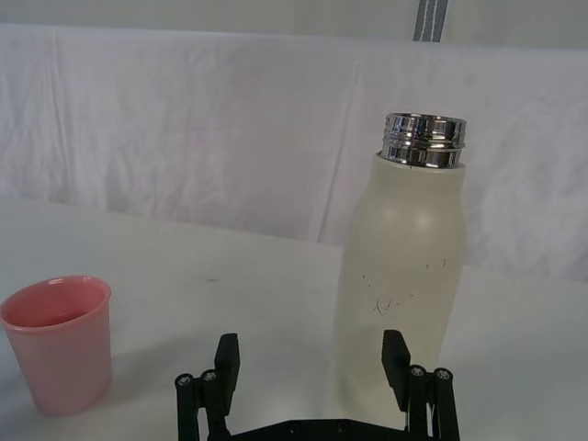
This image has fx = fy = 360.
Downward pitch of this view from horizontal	20 degrees
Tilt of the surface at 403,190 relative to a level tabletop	83 degrees
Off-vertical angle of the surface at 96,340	5 degrees
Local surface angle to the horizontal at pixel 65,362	86 degrees
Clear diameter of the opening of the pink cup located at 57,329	2.4 inches
